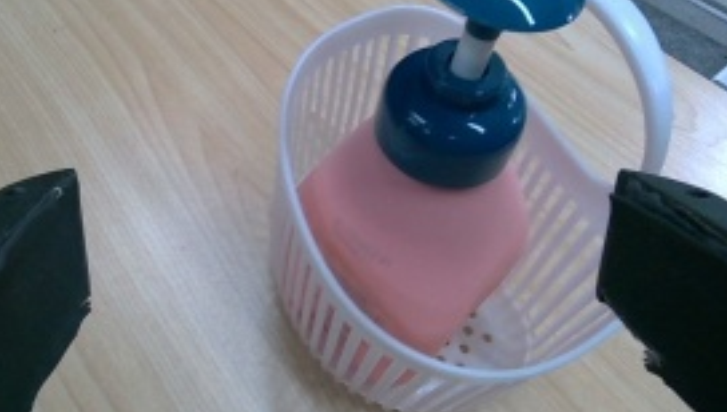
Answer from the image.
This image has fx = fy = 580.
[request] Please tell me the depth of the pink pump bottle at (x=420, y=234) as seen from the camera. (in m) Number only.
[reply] 0.166
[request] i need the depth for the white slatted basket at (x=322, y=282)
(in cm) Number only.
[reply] 16.7
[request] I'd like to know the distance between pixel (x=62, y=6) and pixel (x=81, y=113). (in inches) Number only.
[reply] 3.6
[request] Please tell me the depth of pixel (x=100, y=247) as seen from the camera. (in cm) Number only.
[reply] 25.3
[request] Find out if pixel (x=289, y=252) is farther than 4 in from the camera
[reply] yes
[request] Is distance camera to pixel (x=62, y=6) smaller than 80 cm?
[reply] yes
